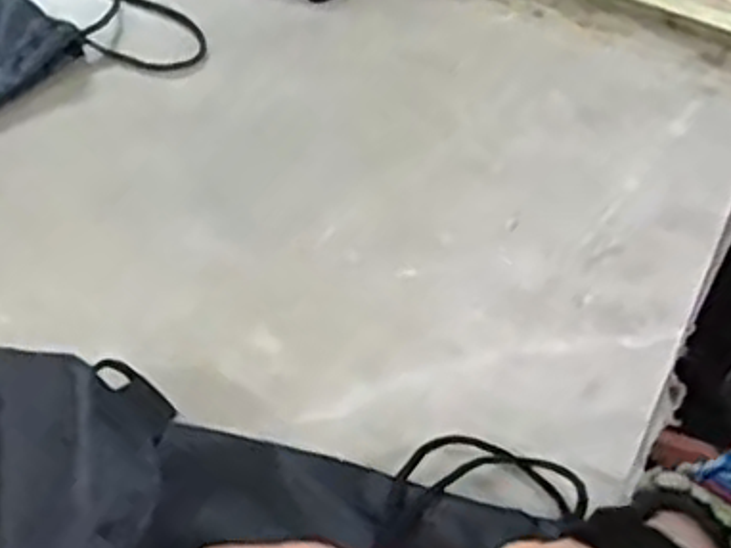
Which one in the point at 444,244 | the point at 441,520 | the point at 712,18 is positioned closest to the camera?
the point at 441,520

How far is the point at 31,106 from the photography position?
0.558 m

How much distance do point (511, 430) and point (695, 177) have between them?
0.188 metres

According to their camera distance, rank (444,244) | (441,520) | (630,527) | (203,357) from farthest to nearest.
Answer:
(444,244) → (203,357) → (441,520) → (630,527)

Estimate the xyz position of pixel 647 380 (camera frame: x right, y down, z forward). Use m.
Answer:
(0.125, 0.048, 0.496)

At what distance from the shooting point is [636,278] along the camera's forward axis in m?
0.521

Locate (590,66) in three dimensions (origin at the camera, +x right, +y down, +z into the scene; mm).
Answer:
(124, -116, 613)

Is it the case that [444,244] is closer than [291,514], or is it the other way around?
[291,514]

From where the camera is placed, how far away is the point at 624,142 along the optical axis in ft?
1.894

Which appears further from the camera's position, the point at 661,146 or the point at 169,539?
the point at 661,146

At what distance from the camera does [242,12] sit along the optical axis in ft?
2.015

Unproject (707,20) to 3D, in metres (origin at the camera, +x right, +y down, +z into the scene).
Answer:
(0.192, -0.144, 0.632)

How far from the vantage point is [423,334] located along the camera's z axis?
49.4cm

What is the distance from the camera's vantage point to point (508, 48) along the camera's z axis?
0.615 meters

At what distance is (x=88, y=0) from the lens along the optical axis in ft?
2.019

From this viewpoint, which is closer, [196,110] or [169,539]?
[169,539]

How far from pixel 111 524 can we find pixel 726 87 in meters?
0.416

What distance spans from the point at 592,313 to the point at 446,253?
0.238 feet

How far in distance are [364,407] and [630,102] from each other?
0.796 feet

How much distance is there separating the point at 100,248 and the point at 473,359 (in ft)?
0.594

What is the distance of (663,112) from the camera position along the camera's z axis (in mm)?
591

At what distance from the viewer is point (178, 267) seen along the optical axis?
50.0 centimetres

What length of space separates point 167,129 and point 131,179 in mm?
41
